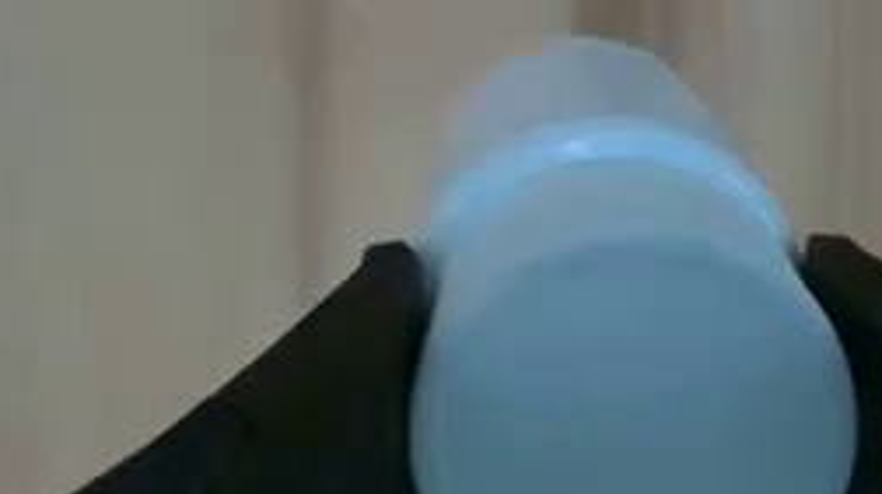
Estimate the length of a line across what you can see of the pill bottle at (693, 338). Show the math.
True span ≈ 3.0 cm
Edge pixels: (425, 338), (838, 338)
Span in the image = 838 - 425 = 413 px
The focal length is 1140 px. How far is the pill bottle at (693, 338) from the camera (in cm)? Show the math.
Depth = focal length × true span / span in the image = 1140 × 3.0 / 413 = 8.3 cm
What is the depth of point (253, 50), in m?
0.190
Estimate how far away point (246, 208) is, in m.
0.196
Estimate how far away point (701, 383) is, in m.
0.083
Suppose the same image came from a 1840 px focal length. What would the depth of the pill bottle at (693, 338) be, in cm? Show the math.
Depth = focal length × true span / span in the image = 1840 × 3.0 / 413 = 13.4 cm
